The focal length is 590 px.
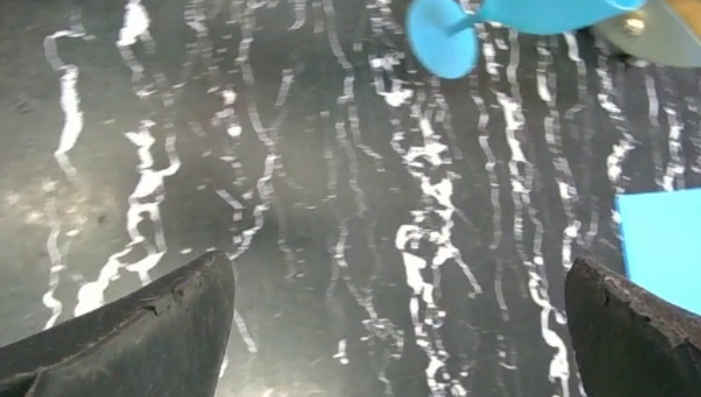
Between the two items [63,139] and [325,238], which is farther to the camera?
[325,238]

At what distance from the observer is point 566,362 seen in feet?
1.71

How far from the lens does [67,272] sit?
0.33 metres

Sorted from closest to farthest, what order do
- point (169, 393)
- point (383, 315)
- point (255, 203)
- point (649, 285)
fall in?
point (169, 393), point (255, 203), point (383, 315), point (649, 285)

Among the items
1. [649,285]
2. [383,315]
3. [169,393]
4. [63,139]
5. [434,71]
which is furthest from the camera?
[649,285]

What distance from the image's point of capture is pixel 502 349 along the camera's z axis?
481 mm

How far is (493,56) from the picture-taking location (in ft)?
1.72

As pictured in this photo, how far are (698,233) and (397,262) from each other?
43.3cm

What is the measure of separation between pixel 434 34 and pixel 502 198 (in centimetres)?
15.1

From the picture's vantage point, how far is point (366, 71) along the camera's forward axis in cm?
44.7

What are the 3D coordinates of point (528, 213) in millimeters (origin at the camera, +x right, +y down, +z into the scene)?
(161, 14, 520)

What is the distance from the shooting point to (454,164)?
0.48 m

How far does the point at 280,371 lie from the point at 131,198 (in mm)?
139

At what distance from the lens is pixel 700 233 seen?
2.147ft

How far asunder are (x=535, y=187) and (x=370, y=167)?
182mm

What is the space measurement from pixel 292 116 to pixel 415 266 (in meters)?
0.14

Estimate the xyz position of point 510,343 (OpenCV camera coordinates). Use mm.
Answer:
(135, 121, 486)

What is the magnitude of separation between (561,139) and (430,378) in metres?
0.27

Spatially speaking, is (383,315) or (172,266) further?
(383,315)

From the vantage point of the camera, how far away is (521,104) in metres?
0.54

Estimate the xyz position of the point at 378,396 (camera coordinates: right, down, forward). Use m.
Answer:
(0.021, 0.138, 0.413)

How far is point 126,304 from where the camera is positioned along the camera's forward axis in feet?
0.36

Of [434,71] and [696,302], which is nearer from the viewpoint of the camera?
[434,71]
